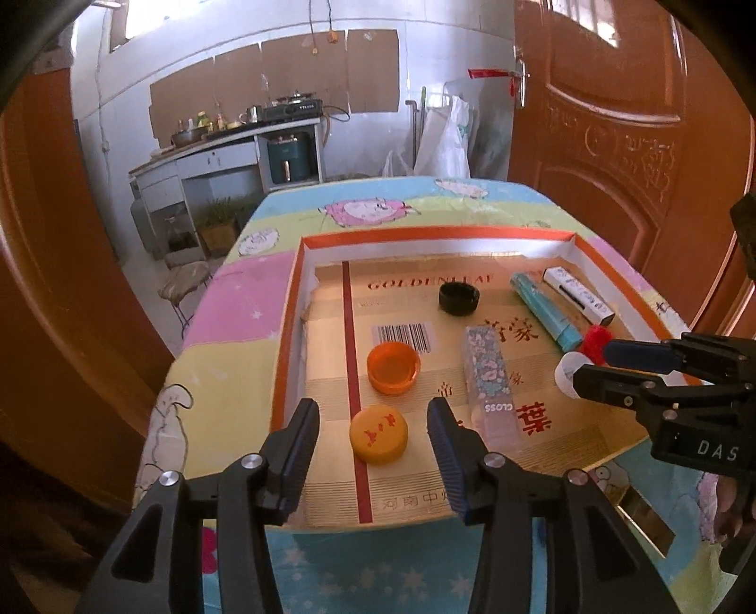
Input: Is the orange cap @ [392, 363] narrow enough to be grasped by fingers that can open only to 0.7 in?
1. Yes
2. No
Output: 2.
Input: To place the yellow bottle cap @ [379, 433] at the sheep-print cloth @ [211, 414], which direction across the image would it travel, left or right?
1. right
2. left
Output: 2.
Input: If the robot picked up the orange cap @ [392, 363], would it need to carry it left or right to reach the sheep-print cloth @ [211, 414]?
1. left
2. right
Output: 1.
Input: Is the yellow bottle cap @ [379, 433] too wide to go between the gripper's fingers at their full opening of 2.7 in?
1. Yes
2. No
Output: 2.
